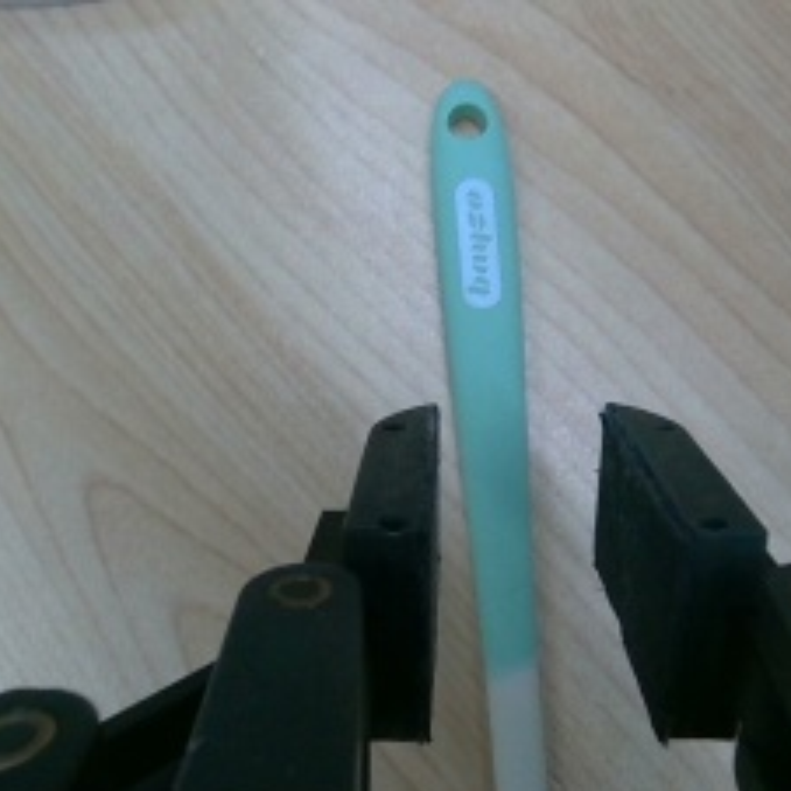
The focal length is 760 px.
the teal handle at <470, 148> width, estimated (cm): 1.4
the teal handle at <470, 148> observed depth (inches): 5.7
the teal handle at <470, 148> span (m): 0.111
